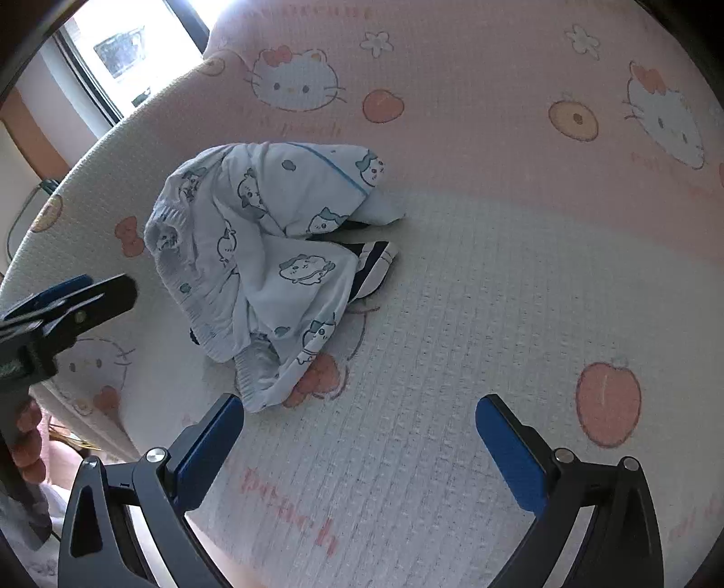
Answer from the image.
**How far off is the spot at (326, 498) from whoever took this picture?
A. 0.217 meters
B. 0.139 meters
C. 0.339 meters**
B

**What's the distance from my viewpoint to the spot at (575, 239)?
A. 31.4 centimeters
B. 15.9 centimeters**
B

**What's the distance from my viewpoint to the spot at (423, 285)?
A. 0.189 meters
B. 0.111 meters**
A

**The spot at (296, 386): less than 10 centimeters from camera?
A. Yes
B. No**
B

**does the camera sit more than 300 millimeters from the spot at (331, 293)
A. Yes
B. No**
B

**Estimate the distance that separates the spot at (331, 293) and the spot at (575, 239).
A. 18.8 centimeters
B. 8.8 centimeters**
A

